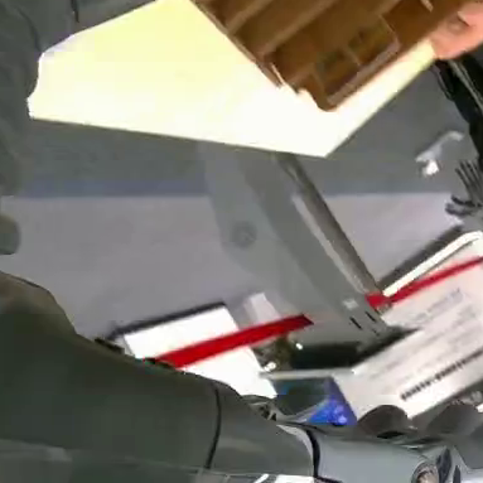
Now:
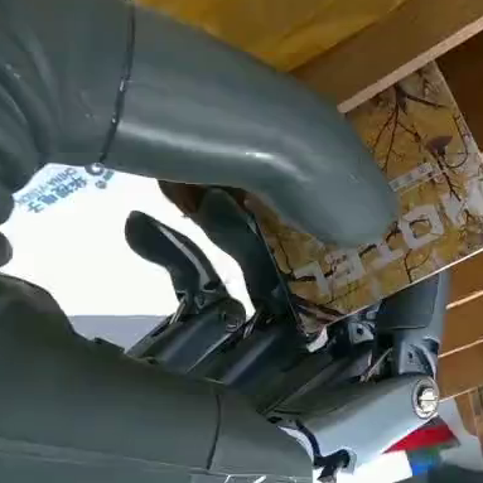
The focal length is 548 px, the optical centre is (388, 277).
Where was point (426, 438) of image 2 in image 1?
[283, 328]
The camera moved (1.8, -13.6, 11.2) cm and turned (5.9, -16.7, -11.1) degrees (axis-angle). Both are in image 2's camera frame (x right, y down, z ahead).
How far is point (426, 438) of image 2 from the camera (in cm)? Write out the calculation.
In image 1: (283, 328)
Lens distortion: small
With the camera's turn undone = (283, 328) rotated by (-5.9, 16.7, 11.1) degrees = (430, 379)
Shift in y = 379 − 438 = -59 px
Pixels from centre = 379 − 277 = 102 px
Depth = (focal length × move down − pixels from centre × move ahead) / shift = (548 × (-13.6) − 102 × 11.2) / (-59) = (-7452.8 − 1142.4) / (-59) = -8595.2 / (-59) = 145.7 cm
